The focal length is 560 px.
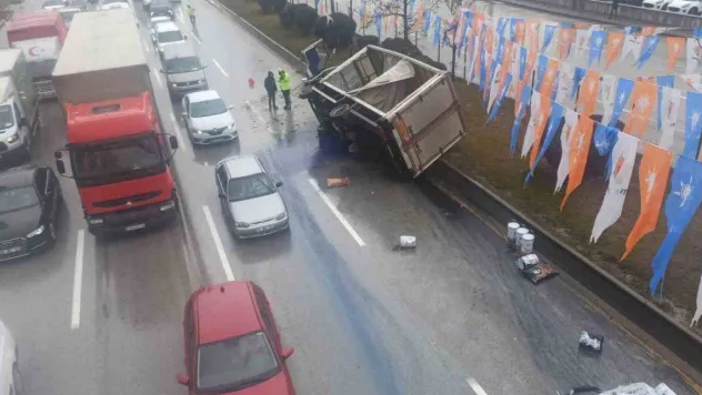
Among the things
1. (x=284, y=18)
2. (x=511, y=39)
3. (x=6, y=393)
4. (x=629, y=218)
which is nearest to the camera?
(x=6, y=393)

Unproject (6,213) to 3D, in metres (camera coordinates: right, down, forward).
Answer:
(-8.54, 0.40, 14.04)

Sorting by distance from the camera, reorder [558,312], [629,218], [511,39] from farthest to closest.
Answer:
[511,39] → [629,218] → [558,312]

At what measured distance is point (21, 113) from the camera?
19980 millimetres

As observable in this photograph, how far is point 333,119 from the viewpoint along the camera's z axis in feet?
60.3

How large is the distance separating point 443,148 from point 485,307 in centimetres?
611

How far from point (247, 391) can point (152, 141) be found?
7434mm

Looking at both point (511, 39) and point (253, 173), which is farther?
point (511, 39)

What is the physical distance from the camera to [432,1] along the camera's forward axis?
42.0m

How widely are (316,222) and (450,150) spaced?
5.55 m

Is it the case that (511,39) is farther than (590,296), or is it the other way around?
(511,39)

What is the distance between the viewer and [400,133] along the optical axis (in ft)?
49.7

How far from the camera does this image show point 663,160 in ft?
32.1

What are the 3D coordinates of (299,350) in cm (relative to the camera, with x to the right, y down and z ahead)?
(-97, 286, 1046)

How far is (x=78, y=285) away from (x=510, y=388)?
380 inches

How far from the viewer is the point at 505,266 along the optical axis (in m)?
12.4

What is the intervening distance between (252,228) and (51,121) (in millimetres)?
14867

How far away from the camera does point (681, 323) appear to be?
32.6ft

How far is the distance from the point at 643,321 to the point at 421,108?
7.91 metres

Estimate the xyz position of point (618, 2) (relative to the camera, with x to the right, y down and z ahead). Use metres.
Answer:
(16.47, -12.02, 34.02)

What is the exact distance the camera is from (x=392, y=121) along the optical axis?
14908mm

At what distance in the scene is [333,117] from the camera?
17721mm
